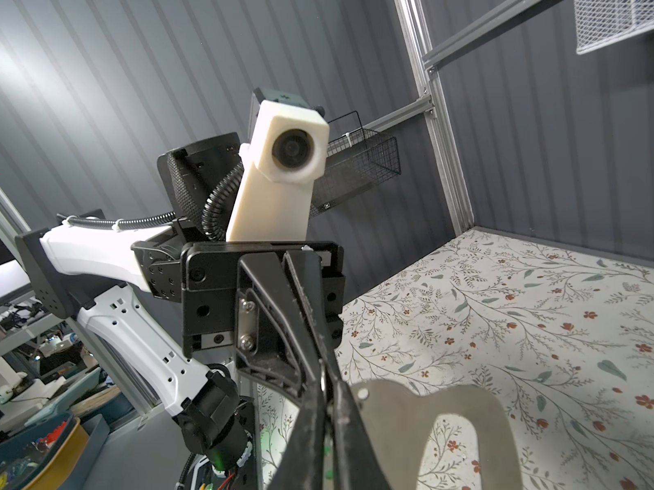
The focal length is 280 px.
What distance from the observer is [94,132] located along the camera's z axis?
586 millimetres

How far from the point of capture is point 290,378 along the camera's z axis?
0.12 meters

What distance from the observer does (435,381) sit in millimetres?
446

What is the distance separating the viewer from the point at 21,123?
55.1 centimetres

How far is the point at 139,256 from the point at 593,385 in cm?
55.4

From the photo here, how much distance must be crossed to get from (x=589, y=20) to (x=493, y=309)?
42.4 centimetres

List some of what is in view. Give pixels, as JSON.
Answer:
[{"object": "keyring", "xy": [440, 398]}]

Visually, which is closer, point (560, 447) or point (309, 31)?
point (560, 447)

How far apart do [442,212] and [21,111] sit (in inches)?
41.03

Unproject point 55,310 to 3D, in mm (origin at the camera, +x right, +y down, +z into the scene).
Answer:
(-377, 85, 387)

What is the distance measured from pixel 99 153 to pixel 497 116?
0.90 meters

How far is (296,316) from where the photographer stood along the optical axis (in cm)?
12.2

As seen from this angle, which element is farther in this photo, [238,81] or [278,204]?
[238,81]

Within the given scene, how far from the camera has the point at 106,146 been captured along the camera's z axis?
23.50 inches

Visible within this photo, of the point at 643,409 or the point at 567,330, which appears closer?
the point at 643,409

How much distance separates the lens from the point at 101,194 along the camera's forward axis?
2.002 feet

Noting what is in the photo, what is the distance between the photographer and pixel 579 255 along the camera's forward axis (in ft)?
1.80

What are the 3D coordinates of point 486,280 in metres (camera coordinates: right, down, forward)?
(0.349, 0.072, 0.599)
